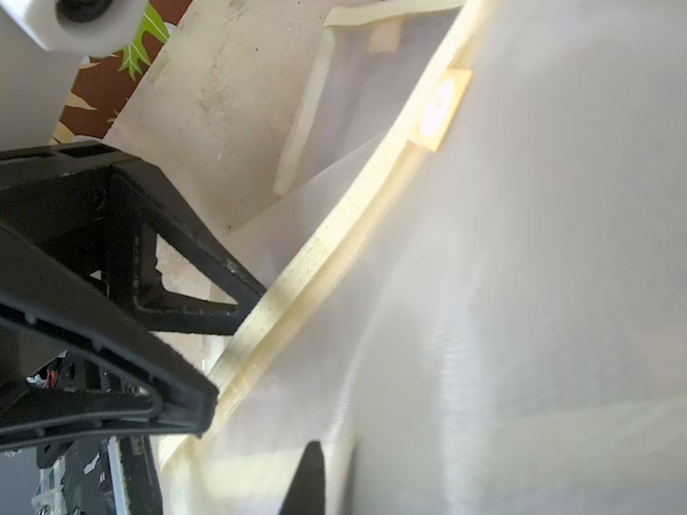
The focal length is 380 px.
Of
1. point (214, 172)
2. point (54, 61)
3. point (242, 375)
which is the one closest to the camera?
point (54, 61)

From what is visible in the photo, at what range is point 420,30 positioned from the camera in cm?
19.6

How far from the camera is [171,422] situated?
0.344 feet

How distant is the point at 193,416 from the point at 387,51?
0.189m

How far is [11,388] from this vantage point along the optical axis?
11.2 centimetres

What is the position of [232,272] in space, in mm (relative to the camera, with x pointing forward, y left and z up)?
(140, 41, -5)

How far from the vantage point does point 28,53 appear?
10.6cm

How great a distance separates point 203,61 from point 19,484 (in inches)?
15.34

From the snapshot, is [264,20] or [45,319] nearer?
[45,319]

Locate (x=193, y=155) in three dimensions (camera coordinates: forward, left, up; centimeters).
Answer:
(32.8, 13.1, 8.3)

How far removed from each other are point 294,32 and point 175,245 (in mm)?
225

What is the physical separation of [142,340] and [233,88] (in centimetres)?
28.2

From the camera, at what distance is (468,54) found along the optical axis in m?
0.147

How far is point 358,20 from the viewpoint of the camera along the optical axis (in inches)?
8.63

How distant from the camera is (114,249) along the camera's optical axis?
0.151 meters

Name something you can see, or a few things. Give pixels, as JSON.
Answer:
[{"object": "mesh", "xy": [620, 202]}]

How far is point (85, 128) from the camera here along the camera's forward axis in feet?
1.725

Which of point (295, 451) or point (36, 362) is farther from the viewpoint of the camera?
point (295, 451)
